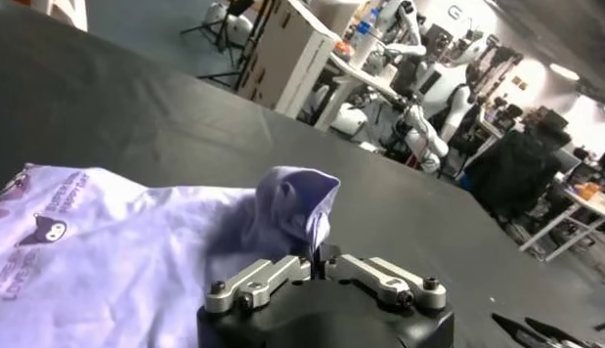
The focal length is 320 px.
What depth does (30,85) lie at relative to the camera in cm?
36.1

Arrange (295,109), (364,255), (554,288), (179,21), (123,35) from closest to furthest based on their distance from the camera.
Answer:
(364,255) < (554,288) < (295,109) < (123,35) < (179,21)

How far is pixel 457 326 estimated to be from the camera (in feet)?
1.34

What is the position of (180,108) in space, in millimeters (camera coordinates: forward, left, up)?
(474, 181, 96)

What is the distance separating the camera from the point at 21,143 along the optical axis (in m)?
0.30

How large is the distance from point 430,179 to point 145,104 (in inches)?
25.45

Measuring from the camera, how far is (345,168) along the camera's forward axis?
0.60 m

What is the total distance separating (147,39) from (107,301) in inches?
111.72

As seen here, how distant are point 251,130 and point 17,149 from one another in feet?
0.99

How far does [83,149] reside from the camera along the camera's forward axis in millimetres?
330

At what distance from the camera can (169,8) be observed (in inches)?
134.06

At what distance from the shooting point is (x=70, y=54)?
44.4cm

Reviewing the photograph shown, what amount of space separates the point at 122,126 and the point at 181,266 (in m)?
0.21

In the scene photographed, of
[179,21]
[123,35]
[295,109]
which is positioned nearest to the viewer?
[295,109]

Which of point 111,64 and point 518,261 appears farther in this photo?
point 518,261

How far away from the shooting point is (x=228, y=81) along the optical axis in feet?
8.79

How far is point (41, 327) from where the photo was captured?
0.20 metres

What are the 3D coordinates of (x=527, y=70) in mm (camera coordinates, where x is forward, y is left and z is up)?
(4316, -3049, 1397)

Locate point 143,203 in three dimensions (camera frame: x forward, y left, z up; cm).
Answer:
(30.7, 15.3, -2.9)

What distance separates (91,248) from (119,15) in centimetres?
310.1

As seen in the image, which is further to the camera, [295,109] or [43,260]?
[295,109]

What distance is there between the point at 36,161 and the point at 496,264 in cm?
71.7

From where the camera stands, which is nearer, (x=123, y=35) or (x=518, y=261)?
(x=518, y=261)
